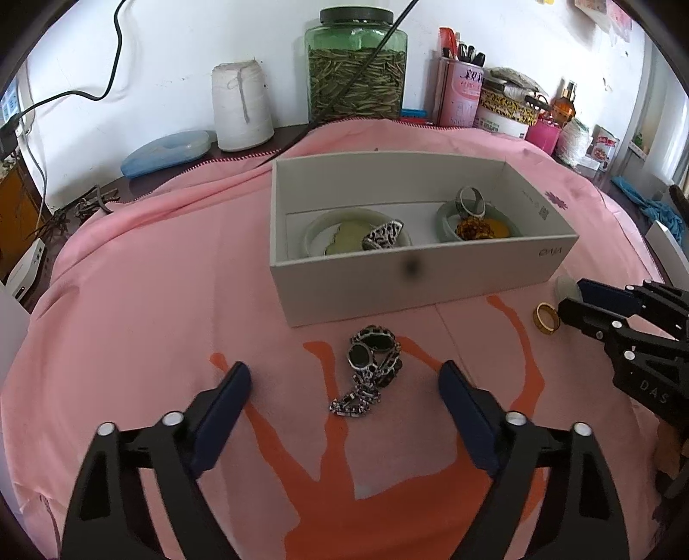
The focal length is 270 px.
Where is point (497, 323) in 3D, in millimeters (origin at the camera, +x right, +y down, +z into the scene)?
(89, 17, 136)

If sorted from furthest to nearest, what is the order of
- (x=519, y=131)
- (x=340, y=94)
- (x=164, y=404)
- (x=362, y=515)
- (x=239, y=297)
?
1. (x=519, y=131)
2. (x=340, y=94)
3. (x=239, y=297)
4. (x=164, y=404)
5. (x=362, y=515)

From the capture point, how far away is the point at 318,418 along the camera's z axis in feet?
0.35

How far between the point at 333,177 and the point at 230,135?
0.19m

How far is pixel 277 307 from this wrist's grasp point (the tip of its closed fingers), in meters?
0.05

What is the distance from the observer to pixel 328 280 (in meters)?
0.11

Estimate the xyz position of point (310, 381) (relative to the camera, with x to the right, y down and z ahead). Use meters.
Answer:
(-0.016, 0.041, 0.118)

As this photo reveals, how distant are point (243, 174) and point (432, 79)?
12.68 inches

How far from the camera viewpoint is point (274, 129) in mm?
314

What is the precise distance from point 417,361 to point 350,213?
10.8cm

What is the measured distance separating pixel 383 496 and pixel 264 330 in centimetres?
9.9

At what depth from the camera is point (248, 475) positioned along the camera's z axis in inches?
3.52

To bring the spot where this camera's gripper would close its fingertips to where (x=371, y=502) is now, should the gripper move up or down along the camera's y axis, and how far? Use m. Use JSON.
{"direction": "down", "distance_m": 0.052}

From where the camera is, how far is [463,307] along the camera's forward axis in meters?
0.14

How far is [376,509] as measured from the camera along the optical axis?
8.3 cm

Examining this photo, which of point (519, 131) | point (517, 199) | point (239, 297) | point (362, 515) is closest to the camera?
point (362, 515)

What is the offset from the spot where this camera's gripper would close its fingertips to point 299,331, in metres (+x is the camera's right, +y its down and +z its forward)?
(-0.023, -0.015, 0.002)

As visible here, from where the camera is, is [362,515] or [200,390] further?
[200,390]

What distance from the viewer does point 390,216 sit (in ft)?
0.60

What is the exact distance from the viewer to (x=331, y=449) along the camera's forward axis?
0.10 metres

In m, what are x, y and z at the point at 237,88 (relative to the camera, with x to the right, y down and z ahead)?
(-0.118, -0.226, 0.208)

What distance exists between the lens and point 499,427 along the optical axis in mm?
65

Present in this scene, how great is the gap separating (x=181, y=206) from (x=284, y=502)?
22.6cm

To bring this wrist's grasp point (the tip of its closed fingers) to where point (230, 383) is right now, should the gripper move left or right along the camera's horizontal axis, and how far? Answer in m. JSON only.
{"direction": "left", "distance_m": 0.045}

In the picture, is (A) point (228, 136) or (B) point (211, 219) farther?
(A) point (228, 136)

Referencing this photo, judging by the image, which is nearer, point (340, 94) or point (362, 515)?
point (362, 515)

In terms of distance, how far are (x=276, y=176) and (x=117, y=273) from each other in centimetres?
15.4
